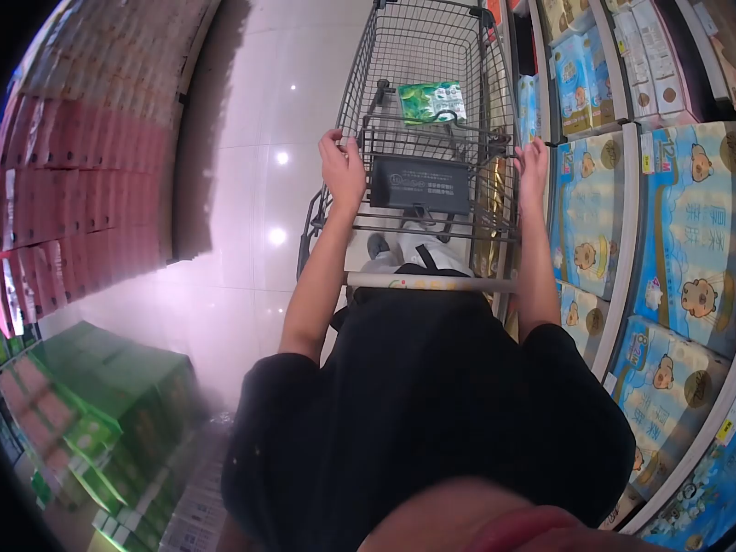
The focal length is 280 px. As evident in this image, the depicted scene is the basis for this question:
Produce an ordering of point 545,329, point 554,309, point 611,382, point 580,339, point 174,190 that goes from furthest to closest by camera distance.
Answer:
1. point 174,190
2. point 580,339
3. point 611,382
4. point 554,309
5. point 545,329

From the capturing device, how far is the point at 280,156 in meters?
3.586

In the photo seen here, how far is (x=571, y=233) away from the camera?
2.117ft

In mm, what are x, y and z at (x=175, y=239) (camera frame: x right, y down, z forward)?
(-1137, -206, 1378)

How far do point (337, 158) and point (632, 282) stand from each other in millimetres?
647

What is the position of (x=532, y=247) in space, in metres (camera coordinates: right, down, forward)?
(0.278, -0.049, 0.422)

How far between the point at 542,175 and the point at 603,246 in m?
0.296

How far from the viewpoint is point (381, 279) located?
0.531 meters

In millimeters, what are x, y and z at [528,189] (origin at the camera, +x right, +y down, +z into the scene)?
(281, -154, 427)

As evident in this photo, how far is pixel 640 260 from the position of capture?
0.392 metres

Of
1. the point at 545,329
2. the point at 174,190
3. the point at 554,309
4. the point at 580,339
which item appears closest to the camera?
the point at 545,329

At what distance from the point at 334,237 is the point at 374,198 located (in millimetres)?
267

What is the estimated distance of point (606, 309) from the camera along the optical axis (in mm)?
514

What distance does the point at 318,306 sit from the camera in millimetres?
437

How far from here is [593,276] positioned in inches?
21.82

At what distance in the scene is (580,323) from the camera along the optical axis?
613mm

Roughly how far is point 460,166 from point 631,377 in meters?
0.692

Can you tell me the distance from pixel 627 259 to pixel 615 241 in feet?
0.292

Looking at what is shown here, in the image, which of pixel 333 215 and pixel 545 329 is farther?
pixel 333 215

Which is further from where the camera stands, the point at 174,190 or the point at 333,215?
the point at 174,190

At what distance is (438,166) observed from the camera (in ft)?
2.253

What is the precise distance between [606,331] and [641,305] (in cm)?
10.6

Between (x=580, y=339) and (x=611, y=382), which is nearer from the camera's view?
(x=611, y=382)
